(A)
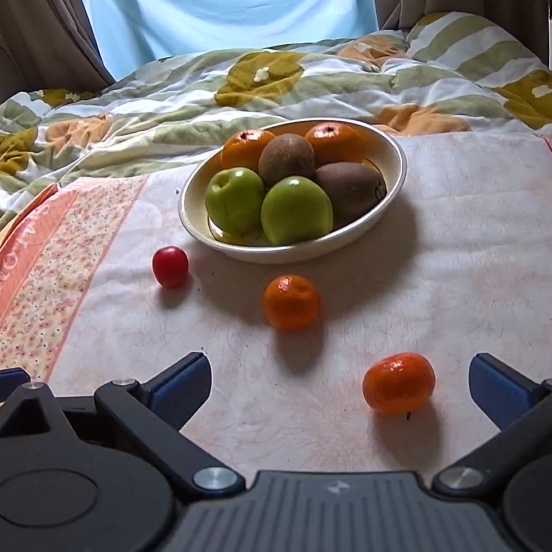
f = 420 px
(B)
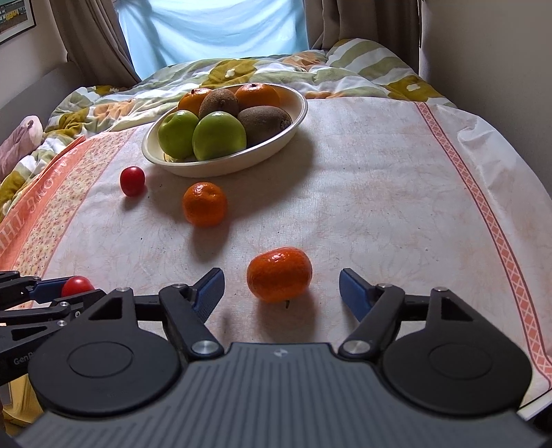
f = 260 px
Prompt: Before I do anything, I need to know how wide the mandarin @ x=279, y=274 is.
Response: 4.0 cm

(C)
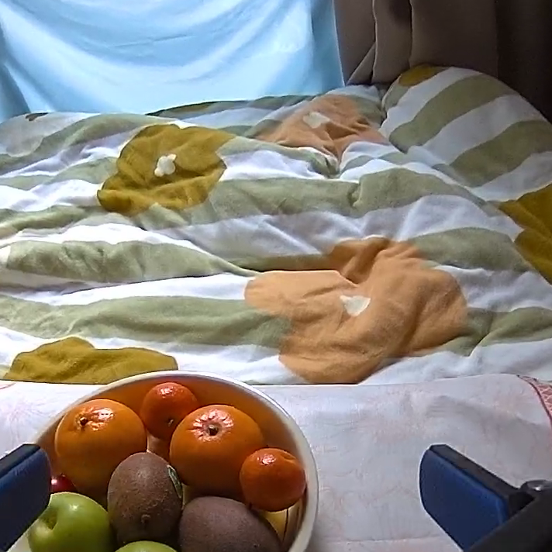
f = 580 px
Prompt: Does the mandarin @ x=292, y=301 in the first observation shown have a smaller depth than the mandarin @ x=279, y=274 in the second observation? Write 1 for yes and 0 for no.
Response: 0

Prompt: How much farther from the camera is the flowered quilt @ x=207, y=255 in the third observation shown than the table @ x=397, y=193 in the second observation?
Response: 65.6 cm

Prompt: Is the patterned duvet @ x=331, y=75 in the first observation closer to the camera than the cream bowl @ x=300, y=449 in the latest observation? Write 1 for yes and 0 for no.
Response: 0

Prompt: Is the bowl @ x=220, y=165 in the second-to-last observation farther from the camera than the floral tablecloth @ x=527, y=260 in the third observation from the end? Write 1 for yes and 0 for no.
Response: 0

